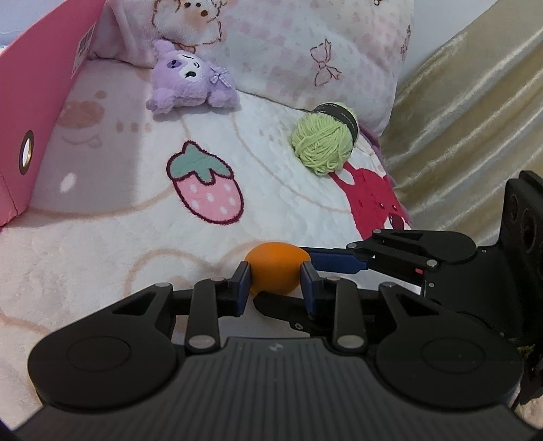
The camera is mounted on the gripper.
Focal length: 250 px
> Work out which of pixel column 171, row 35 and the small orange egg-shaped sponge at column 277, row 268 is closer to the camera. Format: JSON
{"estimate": "small orange egg-shaped sponge at column 277, row 268"}
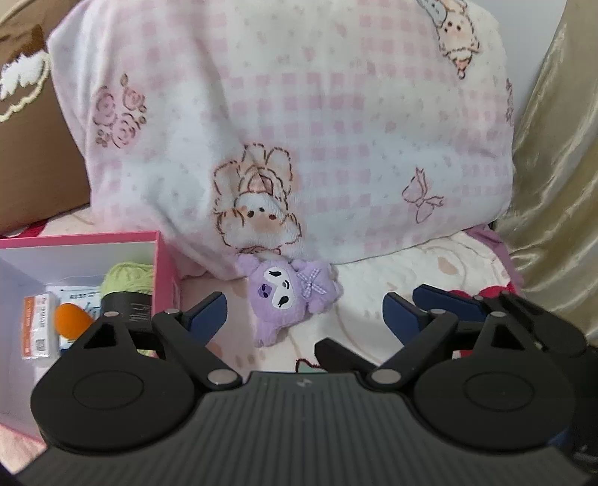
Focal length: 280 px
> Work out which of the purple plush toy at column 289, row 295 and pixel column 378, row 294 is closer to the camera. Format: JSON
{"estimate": "purple plush toy at column 289, row 295"}
